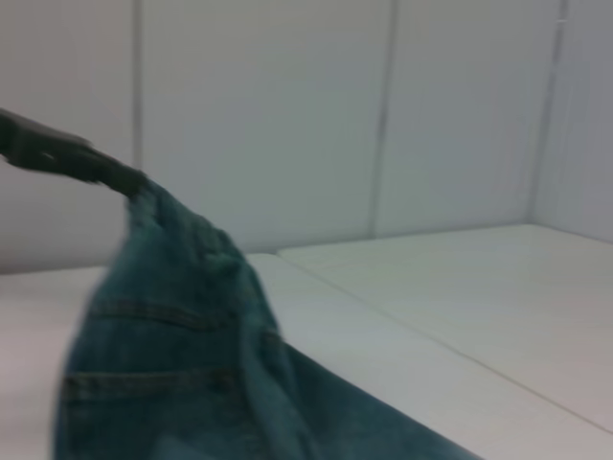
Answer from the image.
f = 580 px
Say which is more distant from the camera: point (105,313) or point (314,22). point (314,22)
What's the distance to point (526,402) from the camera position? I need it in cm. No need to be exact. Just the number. 46
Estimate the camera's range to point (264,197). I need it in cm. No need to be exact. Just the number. 82
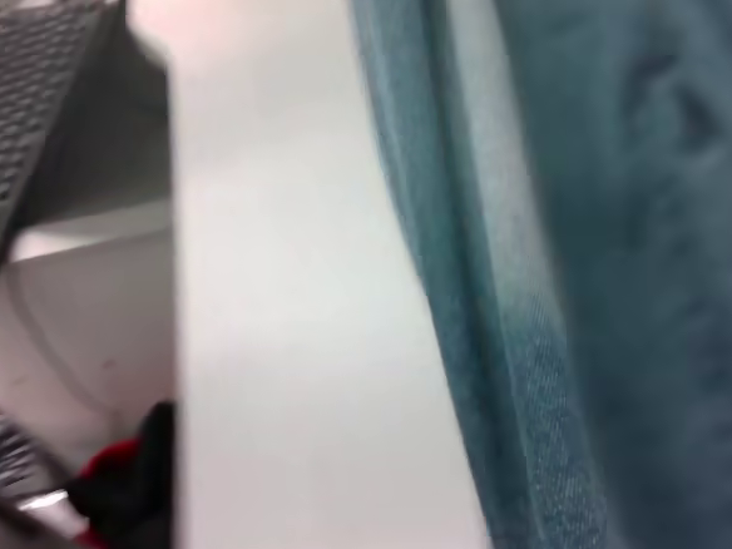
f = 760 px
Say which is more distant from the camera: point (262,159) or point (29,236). point (29,236)
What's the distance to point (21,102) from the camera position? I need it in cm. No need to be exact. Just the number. 78
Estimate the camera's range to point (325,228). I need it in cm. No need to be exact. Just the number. 35
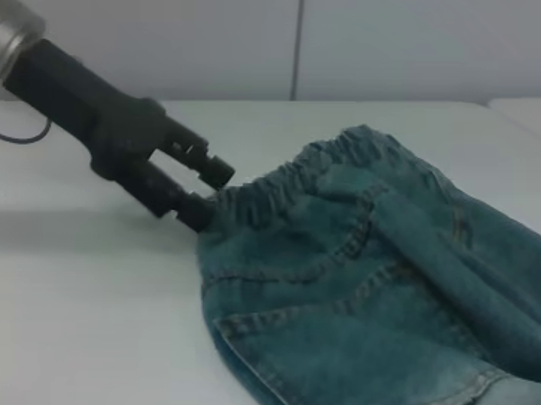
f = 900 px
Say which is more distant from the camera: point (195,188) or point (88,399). point (195,188)
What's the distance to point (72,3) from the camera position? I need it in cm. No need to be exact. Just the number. 80
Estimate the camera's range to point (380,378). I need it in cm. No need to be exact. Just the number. 41
